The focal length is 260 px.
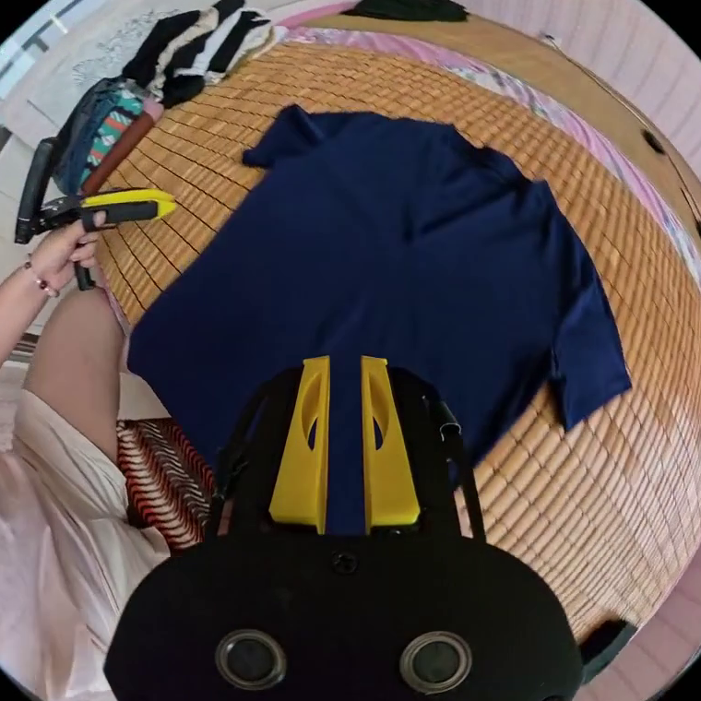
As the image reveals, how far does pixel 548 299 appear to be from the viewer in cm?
25.5

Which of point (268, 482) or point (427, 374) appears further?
point (427, 374)

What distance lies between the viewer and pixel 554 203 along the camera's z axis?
25.6cm

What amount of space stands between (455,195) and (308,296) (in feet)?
0.759

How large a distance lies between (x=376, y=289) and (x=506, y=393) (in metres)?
0.181

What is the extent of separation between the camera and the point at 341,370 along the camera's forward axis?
10.52 inches

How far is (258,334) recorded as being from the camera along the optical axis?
0.923 feet

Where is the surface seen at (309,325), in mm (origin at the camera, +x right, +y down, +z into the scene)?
(-45, -28, 277)

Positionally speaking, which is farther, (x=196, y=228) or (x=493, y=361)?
(x=196, y=228)

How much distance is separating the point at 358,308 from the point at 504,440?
0.213 meters

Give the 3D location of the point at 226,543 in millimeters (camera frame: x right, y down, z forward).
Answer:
(-27, 43, 44)

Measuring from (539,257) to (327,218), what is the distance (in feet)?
0.884

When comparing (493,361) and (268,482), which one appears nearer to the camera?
(268,482)

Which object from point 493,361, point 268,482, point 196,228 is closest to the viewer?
point 268,482

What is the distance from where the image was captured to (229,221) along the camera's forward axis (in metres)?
0.310

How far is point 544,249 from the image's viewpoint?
0.261 metres

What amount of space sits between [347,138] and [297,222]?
0.545 ft

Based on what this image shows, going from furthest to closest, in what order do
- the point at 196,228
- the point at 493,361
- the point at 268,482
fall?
the point at 196,228
the point at 493,361
the point at 268,482

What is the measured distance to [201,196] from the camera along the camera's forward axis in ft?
1.067

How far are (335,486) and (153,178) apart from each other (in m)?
0.626

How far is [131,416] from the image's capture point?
34.9cm

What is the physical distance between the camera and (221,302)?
29.2cm

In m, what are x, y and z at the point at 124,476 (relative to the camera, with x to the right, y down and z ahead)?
(-0.357, 0.196, 0.283)
